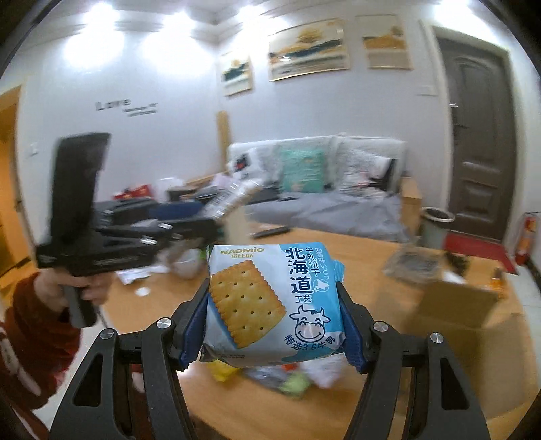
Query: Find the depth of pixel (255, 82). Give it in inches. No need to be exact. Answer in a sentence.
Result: The estimated depth of pixel (255, 82) from the camera is 72 in.
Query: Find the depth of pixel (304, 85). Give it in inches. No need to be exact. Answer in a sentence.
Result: The estimated depth of pixel (304, 85) from the camera is 63 in.
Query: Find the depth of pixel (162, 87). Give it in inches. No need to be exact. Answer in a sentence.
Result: The estimated depth of pixel (162, 87) from the camera is 59 in.
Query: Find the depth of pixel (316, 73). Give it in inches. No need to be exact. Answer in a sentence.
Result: The estimated depth of pixel (316, 73) from the camera is 58 in.
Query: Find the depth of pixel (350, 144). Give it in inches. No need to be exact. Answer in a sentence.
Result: The estimated depth of pixel (350, 144) from the camera is 60 in.
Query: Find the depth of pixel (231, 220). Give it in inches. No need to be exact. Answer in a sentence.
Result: The estimated depth of pixel (231, 220) from the camera is 21 in.
